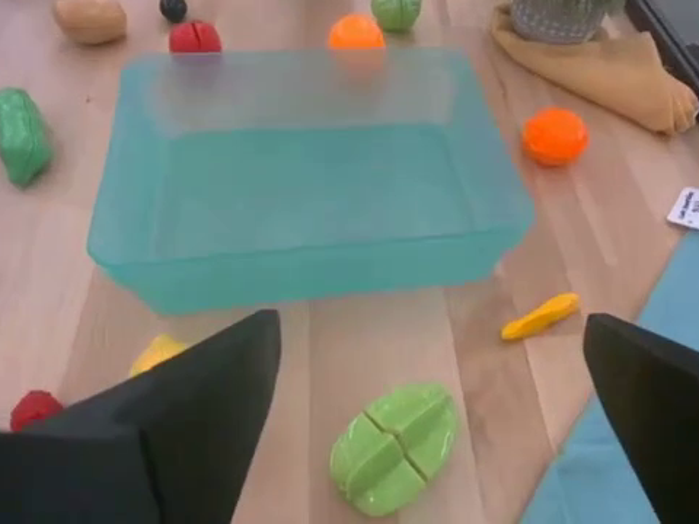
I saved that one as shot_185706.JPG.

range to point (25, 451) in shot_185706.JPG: 45 mm.
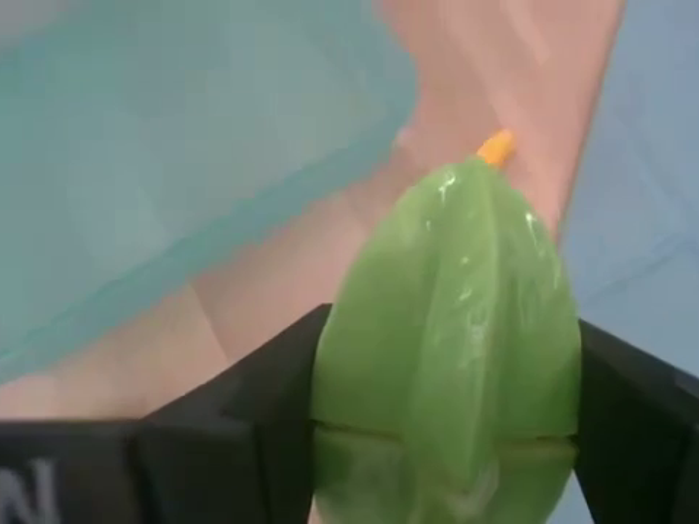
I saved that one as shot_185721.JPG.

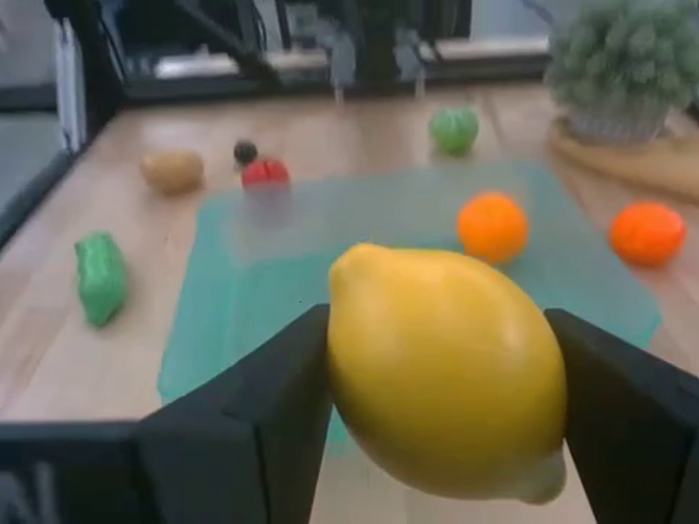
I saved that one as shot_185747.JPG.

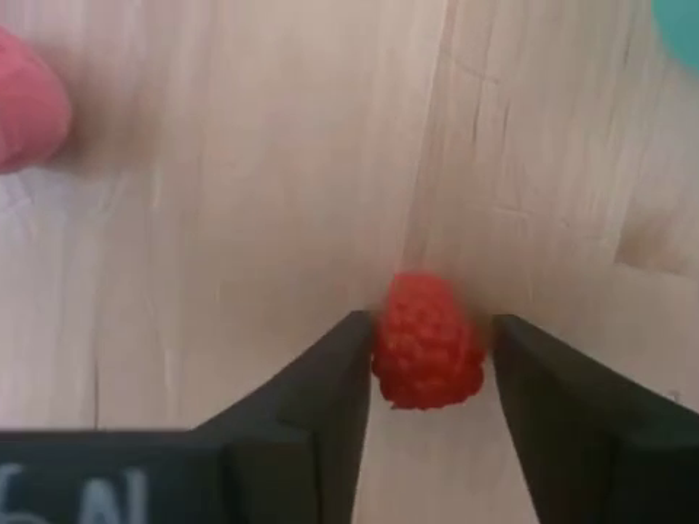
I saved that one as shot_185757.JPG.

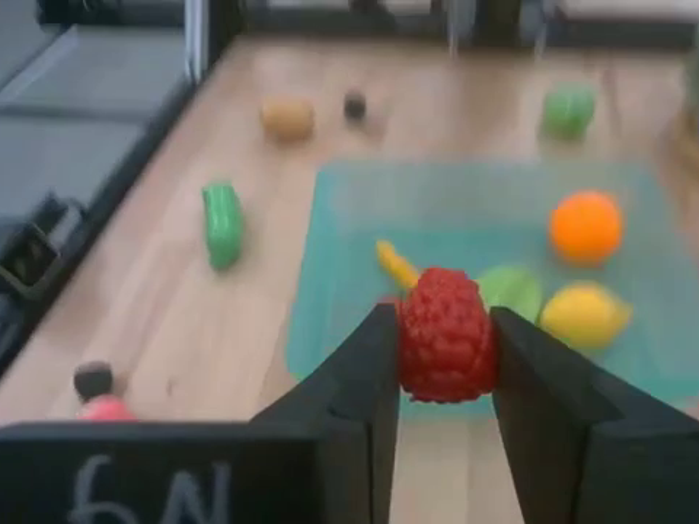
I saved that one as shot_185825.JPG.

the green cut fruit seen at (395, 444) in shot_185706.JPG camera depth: 232 mm.
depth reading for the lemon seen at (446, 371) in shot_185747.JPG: 76 mm.
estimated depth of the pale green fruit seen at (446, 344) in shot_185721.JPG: 81 mm.
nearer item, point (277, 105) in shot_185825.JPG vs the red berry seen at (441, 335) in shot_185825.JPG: The red berry seen at (441, 335) in shot_185825.JPG.
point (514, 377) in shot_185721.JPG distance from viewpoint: 83 mm.
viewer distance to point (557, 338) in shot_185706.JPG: 305 mm.
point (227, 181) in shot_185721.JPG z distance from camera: 265 mm.
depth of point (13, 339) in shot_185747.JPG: 356 mm.
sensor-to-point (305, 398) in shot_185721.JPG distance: 80 mm.
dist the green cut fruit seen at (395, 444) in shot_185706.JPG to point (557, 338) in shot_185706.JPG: 143 mm.
